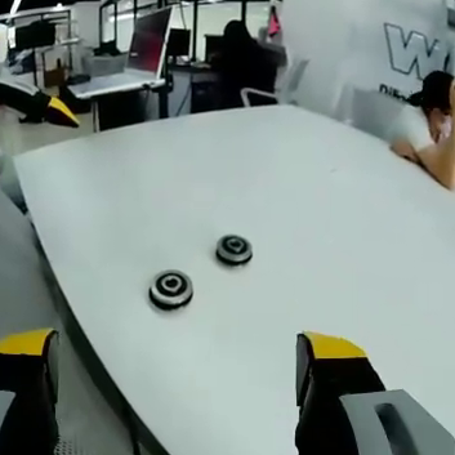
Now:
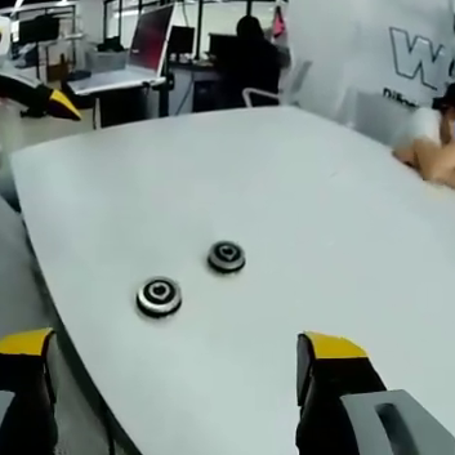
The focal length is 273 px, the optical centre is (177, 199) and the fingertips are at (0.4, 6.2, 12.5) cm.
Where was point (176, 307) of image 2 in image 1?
[187, 299]
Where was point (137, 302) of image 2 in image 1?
[149, 295]
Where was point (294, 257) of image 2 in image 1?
[298, 250]
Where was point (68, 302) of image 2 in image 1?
[81, 299]
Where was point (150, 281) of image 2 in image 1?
[162, 274]
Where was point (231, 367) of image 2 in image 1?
[243, 357]
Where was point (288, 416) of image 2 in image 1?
[289, 413]
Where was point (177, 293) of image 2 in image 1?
[188, 285]
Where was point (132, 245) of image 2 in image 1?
[140, 241]
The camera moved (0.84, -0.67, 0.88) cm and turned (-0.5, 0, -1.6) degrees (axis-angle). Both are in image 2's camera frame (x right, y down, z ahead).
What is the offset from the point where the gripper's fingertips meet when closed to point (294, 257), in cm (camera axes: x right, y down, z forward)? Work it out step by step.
In image 1: (298, 250)
Lens distortion: too large to triangulate
Estimated depth: about 32.5 cm
Right of the camera: about 15.1 cm
Down from the camera: about 7.4 cm
Offset = (right, down, depth) - fingertips = (15.1, 7.4, 32.5) - (0.4, 6.2, 12.5) = (14.7, 1.2, 20.0) cm
Would the fingertips close on that exact spot? no
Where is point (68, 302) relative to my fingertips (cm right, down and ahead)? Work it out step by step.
In image 1: (81, 299)
Lens distortion: too large to triangulate
Estimated depth: about 24.9 cm
Right of the camera: about -11.1 cm
Down from the camera: about 10.4 cm
Offset = (right, down, depth) - fingertips = (-11.1, 10.4, 24.9) - (0.4, 6.2, 12.5) = (-11.5, 4.2, 12.4) cm
Would the fingertips close on that exact spot? no
